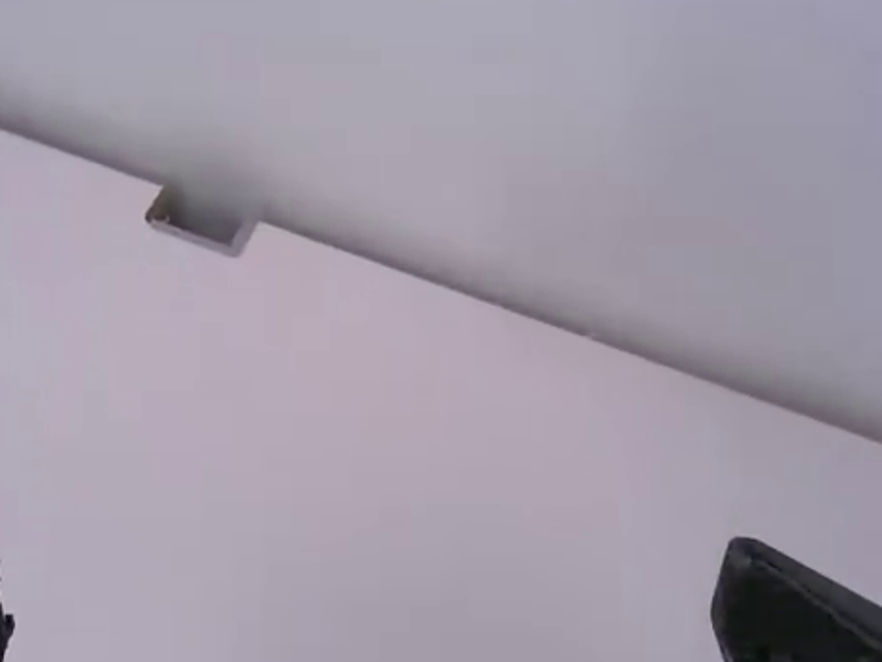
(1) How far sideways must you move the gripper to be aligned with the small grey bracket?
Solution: 8.7 cm left.
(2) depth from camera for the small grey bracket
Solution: Approx. 48.5 cm.
